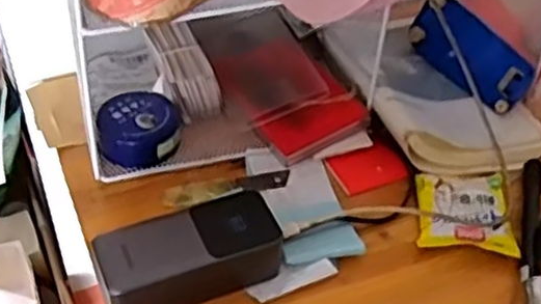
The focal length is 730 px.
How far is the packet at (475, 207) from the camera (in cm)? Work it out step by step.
Endpoints: (416, 241), (518, 241)
Actual span ≈ 7.9 cm
Span in pixels = 518 − 416 = 102 px
Distance = focal length × actual span / span in pixels = 730 × 7.9 / 102 = 56.5 cm
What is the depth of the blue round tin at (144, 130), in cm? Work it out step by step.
Endpoints: (95, 124), (183, 124)
Actual span ≈ 7.6 cm
Span in pixels = 183 − 95 = 88 px
Distance = focal length × actual span / span in pixels = 730 × 7.6 / 88 = 63.0 cm
